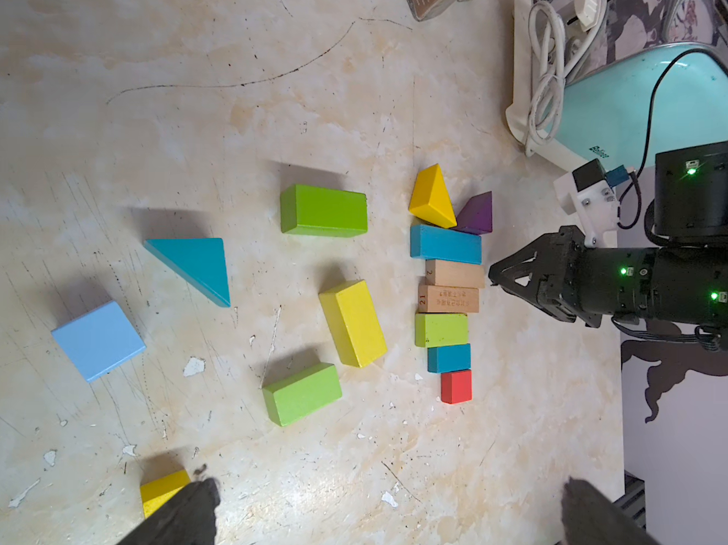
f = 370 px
Poking the light blue block seen at (x=435, y=243) so it drifts away from the light-blue block seen at (x=97, y=339): left or right side, as the camera sees it?
left
Counting items across the picture from one side, which side, right or left, should you count from for the light-blue block seen at (x=97, y=339) to be counted after the yellow cube seen at (x=347, y=302)?
right
If detections are sorted by top-left-origin y in ascending order, which comes first, the light blue block seen at (x=435, y=243) or the light-blue block seen at (x=97, y=339)?
the light blue block
Would a stick that only spans the distance from the camera to the light-blue block seen at (x=97, y=339) be long enough to touch the yellow cube seen at (x=347, y=302) from the camera?
no
